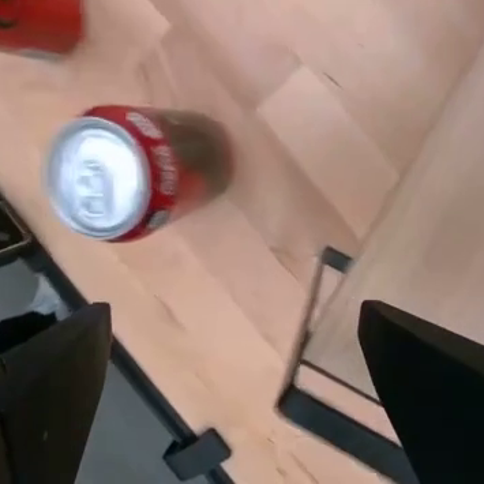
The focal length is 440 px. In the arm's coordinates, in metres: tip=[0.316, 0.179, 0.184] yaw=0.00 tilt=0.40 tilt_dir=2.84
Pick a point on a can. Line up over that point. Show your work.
Can: at (27, 22)
Spot straight below the gripper: (328, 203)
Gap right in the picture ≈ -0.169 m
Gap up in the picture ≈ 0.106 m
Picture right, in the arm's axes = (cos(yaw), sin(yaw)) = (cos(0.00), sin(0.00)) = (1.000, 0.000)
Picture up, in the arm's axes = (-sin(yaw), cos(yaw)) = (0.000, 1.000)
Move = gap right × picture right + gap up × picture up = -0.169 × (1.000, 0.000) + 0.106 × (0.000, 1.000) = (-0.169, 0.106) m
Goal = tip + move = (0.316, 0.179) + (-0.169, 0.106) = (0.147, 0.285) m
Distance to move = √((-0.169)² + 0.106²) = 0.199 m
Lined up before moving (within 0.02 m)? 0.199 ≥ 0.02, so no
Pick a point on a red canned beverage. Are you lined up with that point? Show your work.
Red canned beverage: at (139, 164)
Spot straight below the gripper: (328, 203)
Gap right in the picture ≈ -0.066 m
Gap up in the picture ≈ 0.031 m
Picture right, in the arm's axes = (cos(yaw), sin(yaw)) = (cos(0.00), sin(0.00)) = (1.000, 0.000)
Picture up, in the arm's axes = (-sin(yaw), cos(yaw)) = (0.000, 1.000)
Move = gap right × picture right + gap up × picture up = -0.066 × (1.000, 0.000) + 0.031 × (0.000, 1.000) = (-0.066, 0.031) m
Goal = tip + move = (0.316, 0.179) + (-0.066, 0.031) = (0.250, 0.210) m
Distance to move = √((-0.066)² + 0.031²) = 0.073 m
Lined up (within 0.02 m)? 0.073 ≥ 0.02, so no
